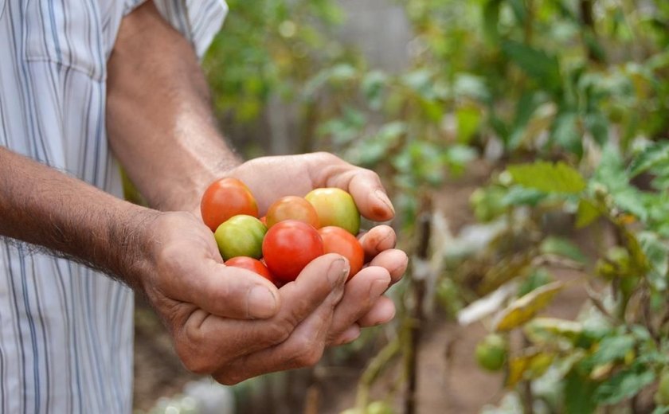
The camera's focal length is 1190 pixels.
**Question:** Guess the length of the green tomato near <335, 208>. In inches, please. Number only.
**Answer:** 1.7

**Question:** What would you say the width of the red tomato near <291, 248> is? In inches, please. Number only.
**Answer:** 1.6

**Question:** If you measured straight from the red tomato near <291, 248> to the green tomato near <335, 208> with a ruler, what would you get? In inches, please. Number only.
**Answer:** 3.0

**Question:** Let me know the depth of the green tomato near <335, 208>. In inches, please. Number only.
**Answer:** 33.2

